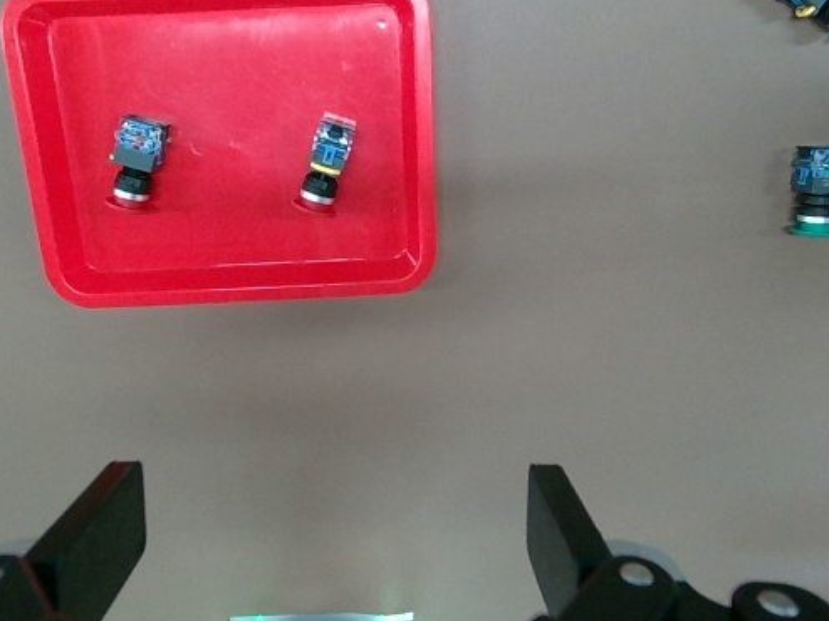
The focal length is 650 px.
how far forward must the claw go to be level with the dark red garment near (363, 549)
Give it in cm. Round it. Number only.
no dark red garment visible
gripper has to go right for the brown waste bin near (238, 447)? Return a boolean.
brown waste bin not visible
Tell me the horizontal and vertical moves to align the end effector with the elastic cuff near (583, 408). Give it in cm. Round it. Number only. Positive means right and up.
not found
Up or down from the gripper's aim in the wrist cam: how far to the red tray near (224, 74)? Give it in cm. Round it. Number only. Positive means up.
16
